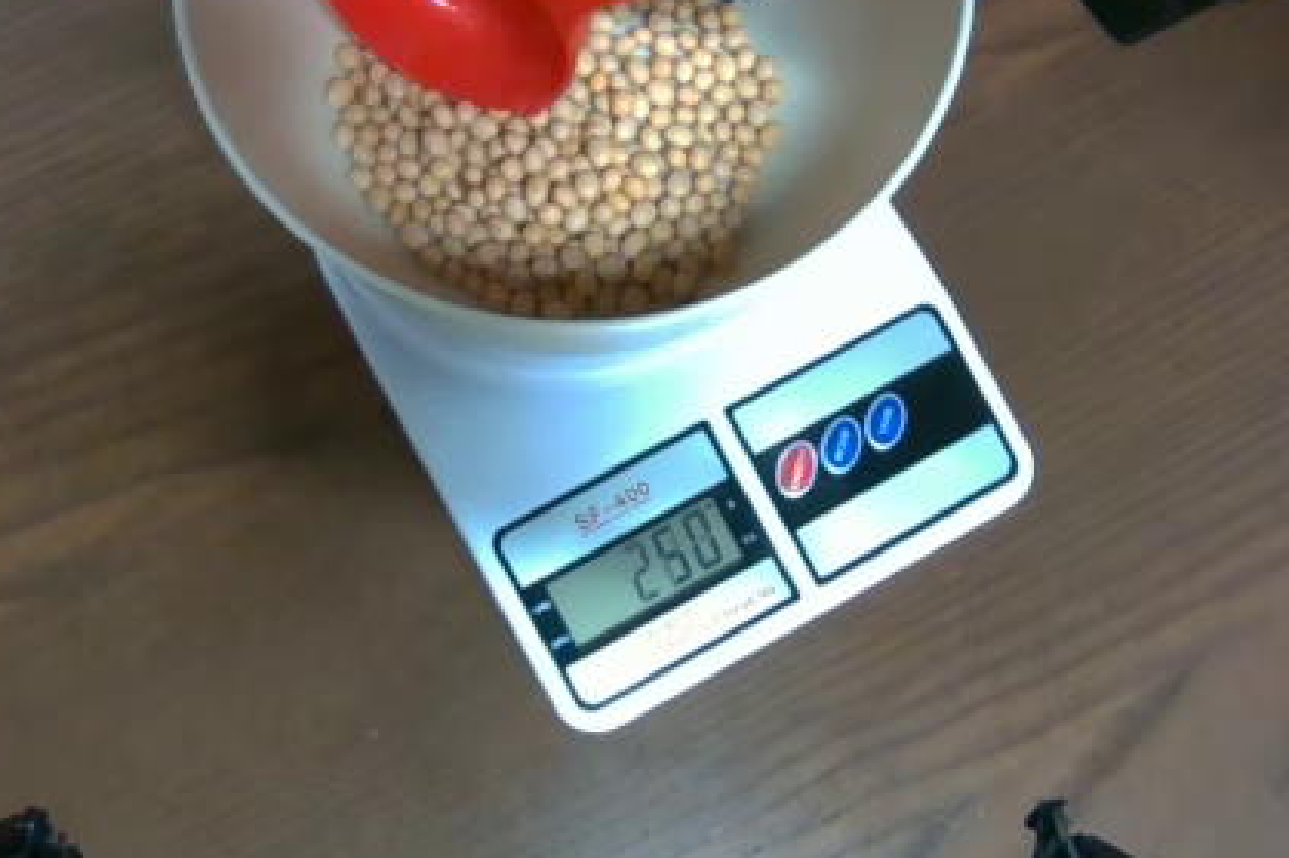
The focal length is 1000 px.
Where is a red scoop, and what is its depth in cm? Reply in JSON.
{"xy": [478, 38], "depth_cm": 23.2}
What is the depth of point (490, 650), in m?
0.285
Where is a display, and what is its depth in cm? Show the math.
Pixel: (684, 552)
Edges: (561, 613), (726, 530)
Size in the image = sqrt((726 - 561)^2 + (613 - 530)^2) = 185 px
Actual size ≈ 5.0 cm
Depth = focal length * actual size / size in the image = 1000 * 5.0 / 185 = 27.0 cm
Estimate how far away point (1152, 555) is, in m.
0.288
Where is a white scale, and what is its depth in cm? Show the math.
Pixel: (690, 487)
Edges: (450, 507), (920, 258)
Size in the image = sqrt((920 - 450)^2 + (507 - 258)^2) = 532 px
Actual size ≈ 15.0 cm
Depth = focal length * actual size / size in the image = 1000 * 15.0 / 532 = 28.2 cm
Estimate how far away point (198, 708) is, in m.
0.283
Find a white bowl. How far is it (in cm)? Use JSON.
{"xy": [862, 41], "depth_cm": 23.5}
